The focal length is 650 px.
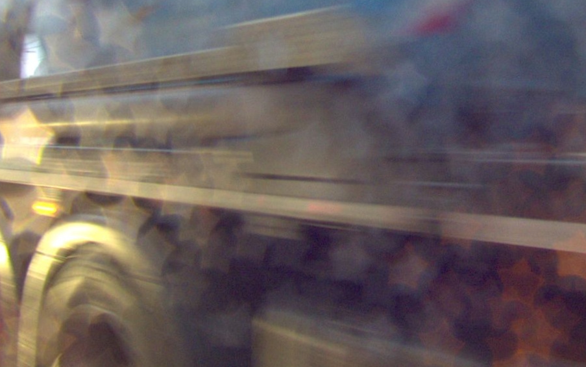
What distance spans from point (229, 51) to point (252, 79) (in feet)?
0.33

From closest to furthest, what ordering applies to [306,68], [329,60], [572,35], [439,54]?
1. [306,68]
2. [329,60]
3. [439,54]
4. [572,35]

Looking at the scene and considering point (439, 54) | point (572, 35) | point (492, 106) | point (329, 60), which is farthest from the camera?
point (572, 35)

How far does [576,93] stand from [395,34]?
1.70 metres

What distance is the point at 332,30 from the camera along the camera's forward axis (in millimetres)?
2182

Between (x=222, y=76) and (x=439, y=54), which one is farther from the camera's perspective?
(x=439, y=54)

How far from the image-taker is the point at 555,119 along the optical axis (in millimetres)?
3356

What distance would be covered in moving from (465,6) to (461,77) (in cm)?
24

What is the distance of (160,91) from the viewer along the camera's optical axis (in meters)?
2.38

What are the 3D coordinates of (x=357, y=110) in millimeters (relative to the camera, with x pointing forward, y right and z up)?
(2383, 242, 265)

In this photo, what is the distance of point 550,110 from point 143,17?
83.4 inches

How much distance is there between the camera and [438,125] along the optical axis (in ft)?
7.48

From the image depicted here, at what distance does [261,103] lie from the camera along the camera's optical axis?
1971 mm

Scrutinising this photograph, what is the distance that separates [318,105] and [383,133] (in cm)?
41

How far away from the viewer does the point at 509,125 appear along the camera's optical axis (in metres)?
2.79

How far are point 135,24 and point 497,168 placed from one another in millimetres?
1752

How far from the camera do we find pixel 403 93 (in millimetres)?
2223

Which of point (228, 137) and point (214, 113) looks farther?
point (214, 113)

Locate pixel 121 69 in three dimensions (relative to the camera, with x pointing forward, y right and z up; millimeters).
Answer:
(2568, -664, 433)

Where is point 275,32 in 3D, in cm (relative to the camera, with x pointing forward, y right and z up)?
(221, -6, 51)

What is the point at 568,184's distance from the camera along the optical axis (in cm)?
334

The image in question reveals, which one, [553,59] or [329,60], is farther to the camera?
[553,59]

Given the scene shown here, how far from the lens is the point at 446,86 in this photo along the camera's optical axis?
2.22 meters
